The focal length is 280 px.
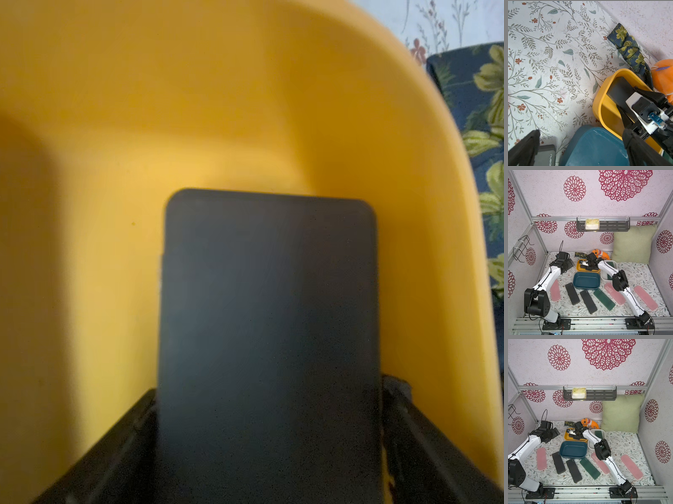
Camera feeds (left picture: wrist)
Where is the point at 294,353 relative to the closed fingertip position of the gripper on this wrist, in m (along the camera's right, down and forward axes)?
(0.004, -0.022, -0.015)

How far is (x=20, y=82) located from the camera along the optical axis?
70 millimetres

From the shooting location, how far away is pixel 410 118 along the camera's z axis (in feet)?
0.27

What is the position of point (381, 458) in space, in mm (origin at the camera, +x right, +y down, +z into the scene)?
(39, 57, 81)

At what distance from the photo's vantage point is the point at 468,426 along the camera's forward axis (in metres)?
0.08

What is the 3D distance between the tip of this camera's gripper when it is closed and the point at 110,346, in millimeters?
58

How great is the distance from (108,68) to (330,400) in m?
0.10

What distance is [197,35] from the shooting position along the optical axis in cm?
6.3

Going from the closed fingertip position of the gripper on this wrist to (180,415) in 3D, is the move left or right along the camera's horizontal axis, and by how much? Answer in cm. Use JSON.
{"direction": "left", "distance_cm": 2.6}

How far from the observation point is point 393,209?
0.10 m

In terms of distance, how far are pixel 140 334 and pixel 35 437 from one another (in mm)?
37

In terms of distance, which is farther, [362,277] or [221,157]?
[221,157]

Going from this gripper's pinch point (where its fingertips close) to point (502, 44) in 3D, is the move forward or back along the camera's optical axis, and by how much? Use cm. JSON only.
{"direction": "forward", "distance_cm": 5.4}

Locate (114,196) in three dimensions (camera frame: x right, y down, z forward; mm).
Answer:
(-45, -17, 97)

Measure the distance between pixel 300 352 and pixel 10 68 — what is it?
95 mm

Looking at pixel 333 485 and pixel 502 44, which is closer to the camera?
pixel 333 485

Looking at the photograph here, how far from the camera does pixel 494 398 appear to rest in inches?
3.07

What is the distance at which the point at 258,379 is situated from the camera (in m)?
0.08

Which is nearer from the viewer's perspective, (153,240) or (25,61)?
(25,61)

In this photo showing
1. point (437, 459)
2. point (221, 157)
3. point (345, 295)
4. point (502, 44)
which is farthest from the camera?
point (502, 44)

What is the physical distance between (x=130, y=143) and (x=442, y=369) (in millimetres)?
123

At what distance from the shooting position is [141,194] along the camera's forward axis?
100 mm

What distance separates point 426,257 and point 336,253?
33mm

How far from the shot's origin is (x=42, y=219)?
90 millimetres

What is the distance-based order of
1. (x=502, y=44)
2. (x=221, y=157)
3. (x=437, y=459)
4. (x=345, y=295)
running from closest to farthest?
(x=437, y=459) → (x=345, y=295) → (x=221, y=157) → (x=502, y=44)

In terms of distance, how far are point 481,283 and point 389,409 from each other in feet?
0.15

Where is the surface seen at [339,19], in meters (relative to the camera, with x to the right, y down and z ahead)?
(0.020, -0.049, 0.061)
